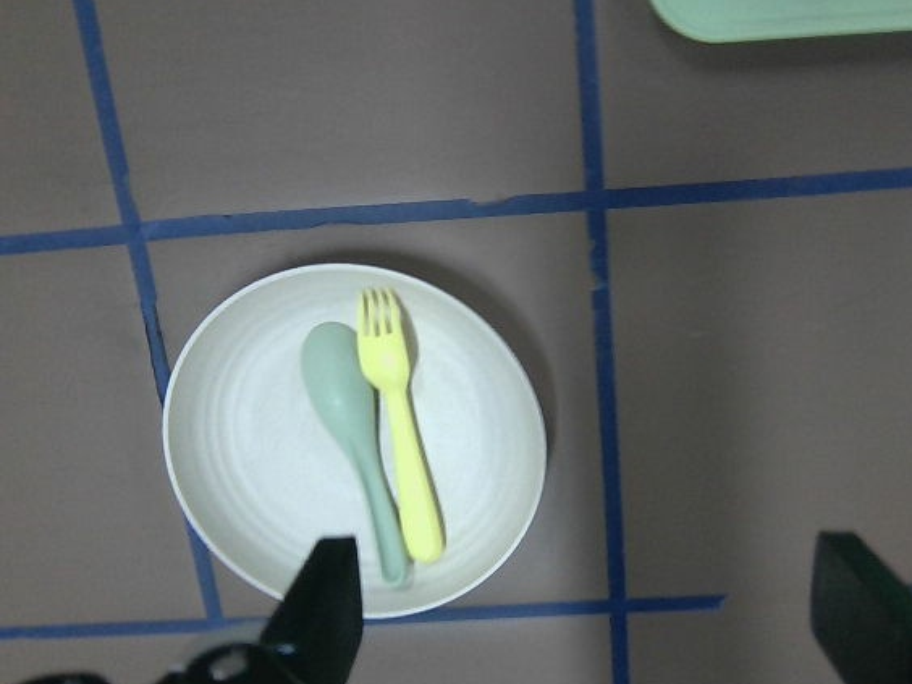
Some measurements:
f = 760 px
how far do I still have to push forward to be even with the plate located at (243, 455)
I need it in cm. Leave out the unit.
Answer:
24.7
Exercise: find the lateral displacement from the fingertips to the plate located at (243, 455). I need it in cm. Leave out the unit. Positive means right.
Answer:
-17.6
